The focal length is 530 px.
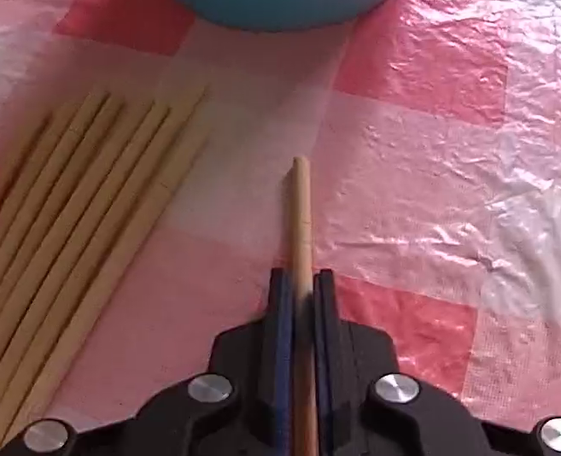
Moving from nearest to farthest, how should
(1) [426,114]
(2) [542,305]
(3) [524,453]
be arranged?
1. (3) [524,453]
2. (2) [542,305]
3. (1) [426,114]

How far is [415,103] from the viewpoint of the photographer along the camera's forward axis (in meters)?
0.153

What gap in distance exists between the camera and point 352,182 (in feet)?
0.473

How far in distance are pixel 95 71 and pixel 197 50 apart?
0.037 meters

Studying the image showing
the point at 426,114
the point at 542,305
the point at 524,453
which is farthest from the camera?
the point at 426,114

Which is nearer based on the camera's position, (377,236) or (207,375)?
(207,375)

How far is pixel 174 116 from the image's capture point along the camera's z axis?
0.156 metres

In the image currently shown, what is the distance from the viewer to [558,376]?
0.117 meters

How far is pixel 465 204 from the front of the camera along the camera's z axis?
13.9cm

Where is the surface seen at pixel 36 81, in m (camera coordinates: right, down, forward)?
(-0.087, -0.049, 0.166)

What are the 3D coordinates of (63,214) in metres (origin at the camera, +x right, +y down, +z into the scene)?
(-0.062, -0.002, 0.142)

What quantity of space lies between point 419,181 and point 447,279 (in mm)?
29

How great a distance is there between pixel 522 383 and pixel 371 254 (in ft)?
0.172

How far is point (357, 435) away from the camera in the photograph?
77 millimetres

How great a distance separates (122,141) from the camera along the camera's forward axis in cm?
15.2

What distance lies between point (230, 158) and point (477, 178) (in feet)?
0.235

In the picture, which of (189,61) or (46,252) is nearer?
(46,252)

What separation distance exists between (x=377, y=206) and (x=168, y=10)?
105 millimetres

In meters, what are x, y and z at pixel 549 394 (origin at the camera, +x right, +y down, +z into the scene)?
(0.066, 0.044, 0.115)

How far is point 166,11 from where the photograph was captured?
0.576 feet

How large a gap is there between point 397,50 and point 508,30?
4.4cm

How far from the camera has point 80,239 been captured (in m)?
0.140

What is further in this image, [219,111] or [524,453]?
[219,111]
